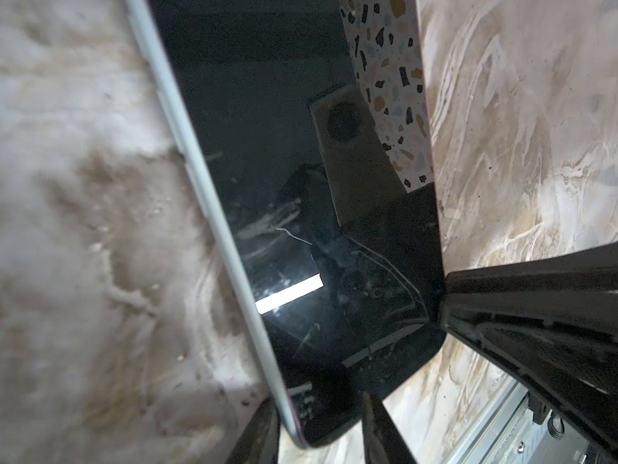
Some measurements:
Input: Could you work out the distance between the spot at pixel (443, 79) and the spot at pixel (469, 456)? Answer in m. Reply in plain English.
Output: The straight-line distance between the spot at pixel (443, 79) and the spot at pixel (469, 456) is 0.221 meters.
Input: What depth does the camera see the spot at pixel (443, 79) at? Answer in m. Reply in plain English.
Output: Looking through the camera, the spot at pixel (443, 79) is about 0.122 meters away.
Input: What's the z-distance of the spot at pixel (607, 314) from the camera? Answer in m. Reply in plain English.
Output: The distance between the lens and the spot at pixel (607, 314) is 0.074 meters.
